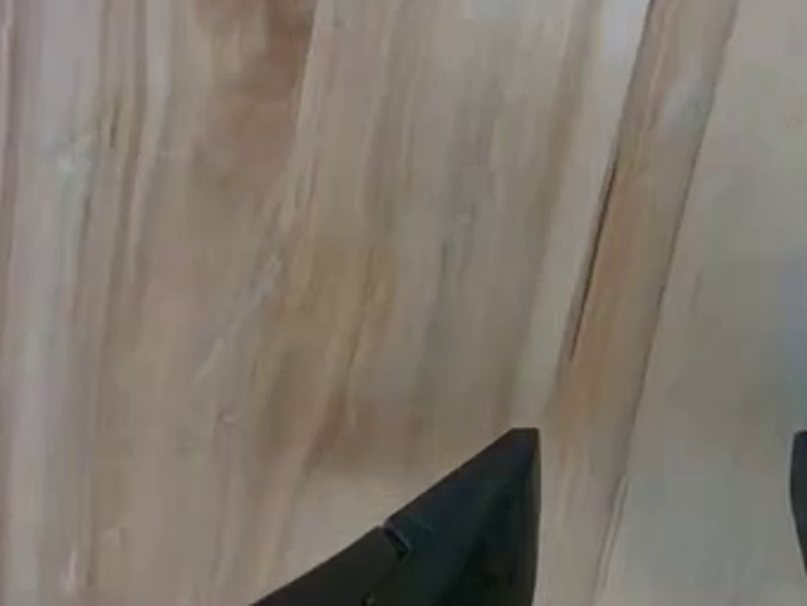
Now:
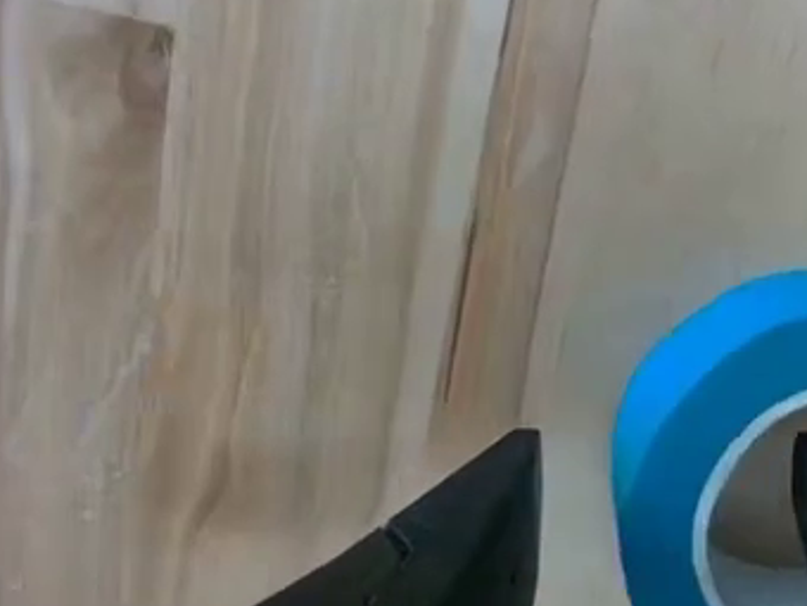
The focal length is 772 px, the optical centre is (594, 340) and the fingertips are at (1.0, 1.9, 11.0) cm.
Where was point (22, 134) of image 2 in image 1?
[162, 57]
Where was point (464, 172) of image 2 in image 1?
[608, 111]
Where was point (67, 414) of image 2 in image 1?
[183, 351]
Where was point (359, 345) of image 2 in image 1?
[488, 289]
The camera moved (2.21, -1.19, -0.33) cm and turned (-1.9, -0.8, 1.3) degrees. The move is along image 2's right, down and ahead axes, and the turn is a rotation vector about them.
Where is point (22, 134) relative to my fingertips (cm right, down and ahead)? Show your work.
Match in image 1: (162, 57)
Lens distortion: small
Without the rotation = (162, 57) rotated by (1.9, 0.8, -1.3) degrees = (164, 40)
Shift in x = 164 - 22 = 142 px
Pixels from centre = 164 - 594 = -430 px
Depth = (focal length × move right - pixels from centre × move ahead) / shift = (772 × 2.21 - (-430) × (-0.33)) / 142 = (1706.12 - 141.9) / 142 = 1564.22 / 142 = 11.0 cm
Right of the camera = (x - centre x) × depth / focal length = (22 - 594) × 11.0 / 772 = -8.2 cm
Down from the camera = (y - centre y) × depth / focal length = (134 - 340) × 11.0 / 772 = -2.9 cm
From the fingertips = (right, down, depth) - fingertips = (-8.2, -2.9, 11.0) - (1.0, 1.9, 11.0) = (-9.2, -4.8, 0.0) cm
Would closing now pinch that exact spot? no
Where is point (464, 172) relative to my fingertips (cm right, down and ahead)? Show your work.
Match in image 1: (608, 111)
Lens distortion: small
Without the rotation = (608, 111) rotated by (1.9, 0.8, -1.3) degrees = (613, 82)
Shift in x = 613 - 464 = 149 px
Pixels from centre = 613 - 594 = 19 px
Depth = (focal length × move right - pixels from centre × move ahead) / shift = (772 × 2.21 - 19 × (-0.33)) / 149 = (1706.12 - (-6.27)) / 149 = 1712.39 / 149 = 11.5 cm
Right of the camera = (x - centre x) × depth / focal length = (464 - 594) × 11.5 / 772 = -1.9 cm
Down from the camera = (y - centre y) × depth / focal length = (172 - 340) × 11.5 / 772 = -2.5 cm
From the fingertips = (right, down, depth) - fingertips = (-1.9, -2.5, 11.5) - (1.0, 1.9, 11.0) = (-2.9, -4.4, 0.5) cm
Would closing now pinch that exact spot? no
